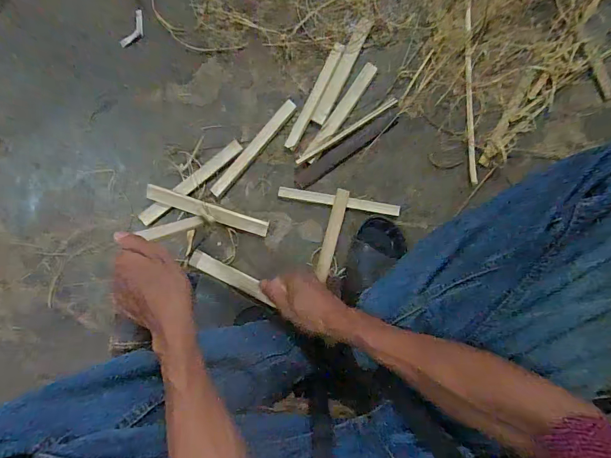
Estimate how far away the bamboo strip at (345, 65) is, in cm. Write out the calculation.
Edge pixels: (367, 18), (317, 122)
Actual size ≈ 21.6 cm
Size in pixels = √((367 - 317)² + (122 - 18)²) = 115 px
Focal length ≈ 350 px
Distance from the camera = focal length × actual size / size in pixels = 350 × 21.6 / 115 = 65.7 cm
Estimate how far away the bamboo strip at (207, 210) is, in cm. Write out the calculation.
Edge pixels: (146, 190), (267, 230)
Actual size ≈ 22.8 cm
Size in pixels = √((267 - 146)² + (230 - 190)²) = 127 px
Distance from the camera = focal length × actual size / size in pixels = 350 × 22.8 / 127 = 62.8 cm
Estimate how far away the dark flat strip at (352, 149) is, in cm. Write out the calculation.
Edge pixels: (294, 184), (397, 112)
Actual size ≈ 23.2 cm
Size in pixels = √((397 - 294)² + (184 - 112)²) = 126 px
Distance from the camera = focal length × actual size / size in pixels = 350 × 23.2 / 126 = 64.4 cm
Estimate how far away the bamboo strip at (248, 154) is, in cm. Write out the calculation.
Edge pixels: (293, 102), (213, 195)
Actual size ≈ 22.5 cm
Size in pixels = √((293 - 213)² + (195 - 102)²) = 123 px
Distance from the camera = focal length × actual size / size in pixels = 350 × 22.5 / 123 = 64.0 cm
